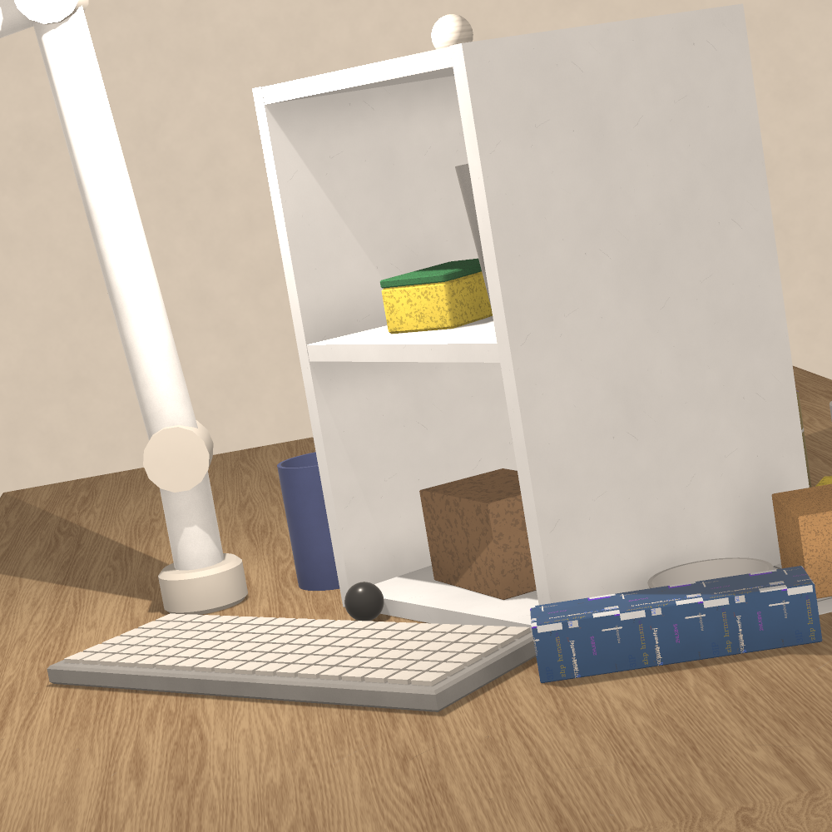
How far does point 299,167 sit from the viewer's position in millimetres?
1445

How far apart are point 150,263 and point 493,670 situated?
487 millimetres

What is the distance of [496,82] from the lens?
1241 mm

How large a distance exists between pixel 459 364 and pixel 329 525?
170mm

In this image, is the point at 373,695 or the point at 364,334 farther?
the point at 364,334

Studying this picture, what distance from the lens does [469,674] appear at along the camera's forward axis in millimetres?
1213

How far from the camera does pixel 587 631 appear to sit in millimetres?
1207

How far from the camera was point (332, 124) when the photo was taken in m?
1.46

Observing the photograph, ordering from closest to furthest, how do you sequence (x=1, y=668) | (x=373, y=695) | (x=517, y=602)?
1. (x=373, y=695)
2. (x=517, y=602)
3. (x=1, y=668)

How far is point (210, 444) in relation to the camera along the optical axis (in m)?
1.56

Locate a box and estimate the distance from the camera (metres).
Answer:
[675, 624], 1.204 metres

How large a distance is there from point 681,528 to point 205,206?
2.65m

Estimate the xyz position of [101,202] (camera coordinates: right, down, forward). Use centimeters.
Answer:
(-24.6, -16.7, 150.9)

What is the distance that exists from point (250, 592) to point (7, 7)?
50.6cm

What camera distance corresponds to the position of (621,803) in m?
0.99

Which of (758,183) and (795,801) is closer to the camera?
(795,801)

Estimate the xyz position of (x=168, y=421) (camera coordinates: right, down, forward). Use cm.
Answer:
(-19.7, 0.4, 153.6)

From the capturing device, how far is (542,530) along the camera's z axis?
1.27m
